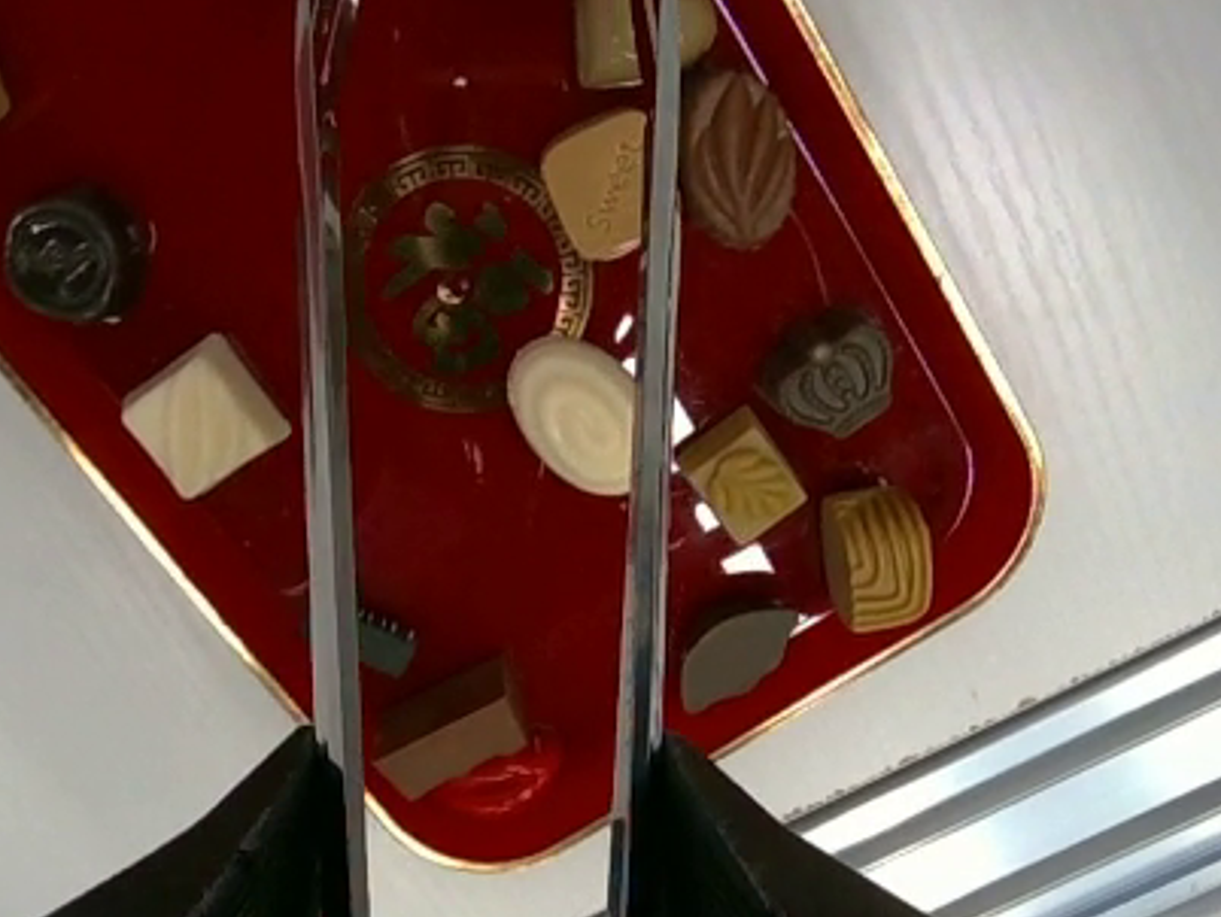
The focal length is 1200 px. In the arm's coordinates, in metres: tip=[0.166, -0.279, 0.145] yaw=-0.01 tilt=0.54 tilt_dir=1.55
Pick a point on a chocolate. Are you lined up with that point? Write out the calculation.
Chocolate: at (736, 150)
Spot straight below the gripper: (488, 511)
Error right in the image ~ 0.048 m
Error up in the image ~ 0.076 m
Image right, in the arm's axes = (cos(yaw), sin(yaw)) = (cos(-0.01), sin(-0.01)) = (1.000, -0.010)
Image up, in the arm's axes = (-sin(yaw), cos(yaw)) = (0.010, 1.000)
Move = error right * image right + error up * image up = 0.048 * (1.000, -0.010) + 0.076 * (0.010, 1.000) = (0.049, 0.076) m
Goal = tip + move = (0.166, -0.279) + (0.049, 0.076) = (0.215, -0.203) m
Length of the move = sqrt(0.049**2 + 0.076**2) = 0.090 m
Lined up (within 0.02 m)? 0.090 >= 0.02, so no
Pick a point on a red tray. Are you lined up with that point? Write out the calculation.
Red tray: at (129, 7)
Spot straight below the gripper: (488, 511)
Error right in the image ~ -0.070 m
Error up in the image ~ 0.103 m
Image right, in the arm's axes = (cos(yaw), sin(yaw)) = (cos(-0.01), sin(-0.01)) = (1.000, -0.010)
Image up, in the arm's axes = (-sin(yaw), cos(yaw)) = (0.010, 1.000)
Move = error right * image right + error up * image up = -0.070 * (1.000, -0.010) + 0.103 * (0.010, 1.000) = (-0.069, 0.104) m
Goal = tip + move = (0.166, -0.279) + (-0.069, 0.104) = (0.097, -0.175) m
Length of the move = sqrt((-0.069)**2 + 0.104**2) = 0.125 m
Lined up (within 0.02 m)? 0.125 >= 0.02, so no
